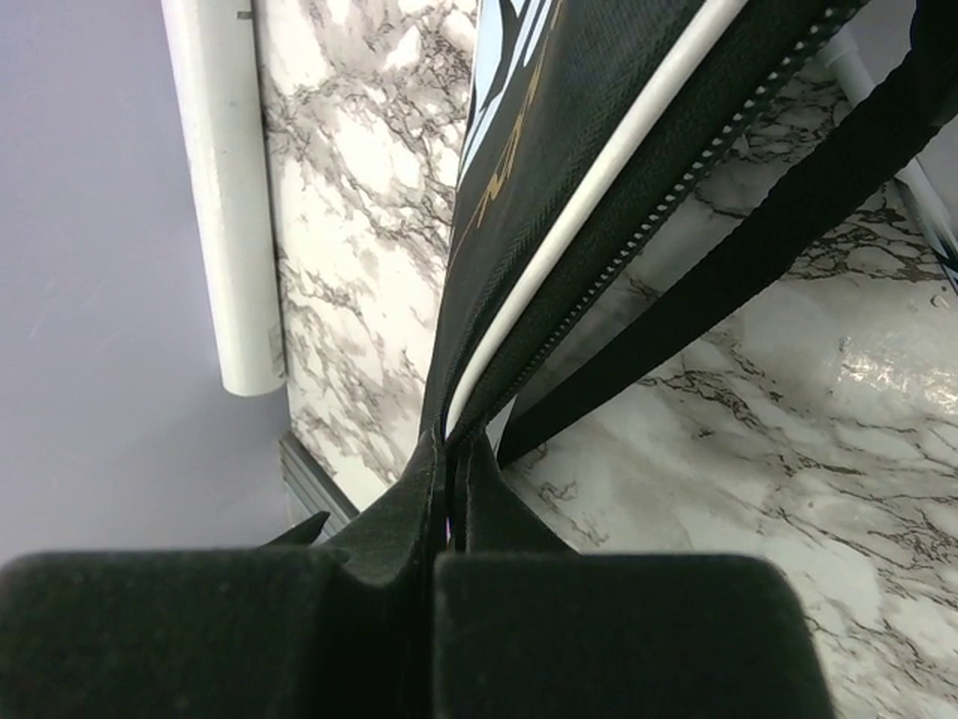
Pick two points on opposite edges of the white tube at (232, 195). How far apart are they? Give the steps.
True span ≈ 6.1 cm
Edges: (195, 199), (267, 192)
Apparent span = √((267 - 195)² + (199 - 192)²) = 72 px
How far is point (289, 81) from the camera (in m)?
0.459
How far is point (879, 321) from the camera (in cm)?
18.2
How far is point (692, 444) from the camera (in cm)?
25.0
